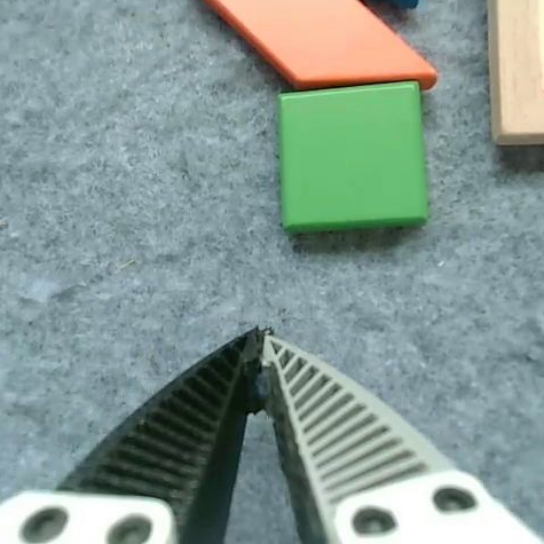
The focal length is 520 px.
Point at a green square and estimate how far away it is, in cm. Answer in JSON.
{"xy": [353, 154], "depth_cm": 12.5}
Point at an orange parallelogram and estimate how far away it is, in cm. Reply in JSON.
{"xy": [322, 40], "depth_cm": 12.9}
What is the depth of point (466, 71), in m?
0.132
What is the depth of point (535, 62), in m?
0.122
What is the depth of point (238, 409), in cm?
11.1
